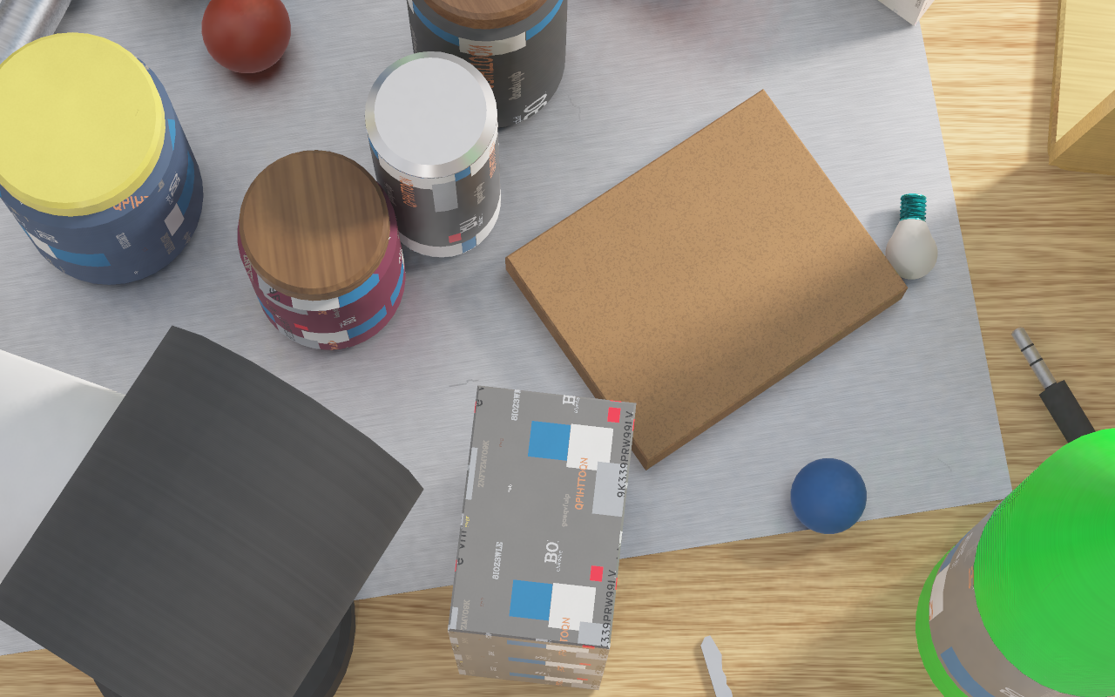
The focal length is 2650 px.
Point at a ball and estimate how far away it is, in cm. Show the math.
Location: (246, 33)
Edges: (203, 36), (289, 36)
Span in the image = 289 - 203 = 86 px
Actual span: about 3.8 cm
Depth = focal length * actual span / span in the image = 2650 * 3.8 / 86 = 117.1 cm
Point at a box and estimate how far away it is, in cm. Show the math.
Location: (540, 537)
Edges: (460, 529), (621, 547)
Span in the image = sqrt((621 - 460)^2 + (547 - 529)^2) = 162 px
Actual span: about 6.1 cm
Depth = focal length * actual span / span in the image = 2650 * 6.1 / 162 = 99.8 cm
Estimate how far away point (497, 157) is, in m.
1.106
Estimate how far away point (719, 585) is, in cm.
115.3
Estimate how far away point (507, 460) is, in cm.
99.5
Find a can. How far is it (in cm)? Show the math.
Location: (436, 151)
Edges: (372, 157), (498, 151)
Span in the image = sqrt((498 - 372)^2 + (157 - 151)^2) = 126 px
Actual span: about 5.2 cm
Depth = focal length * actual span / span in the image = 2650 * 5.2 / 126 = 109.4 cm
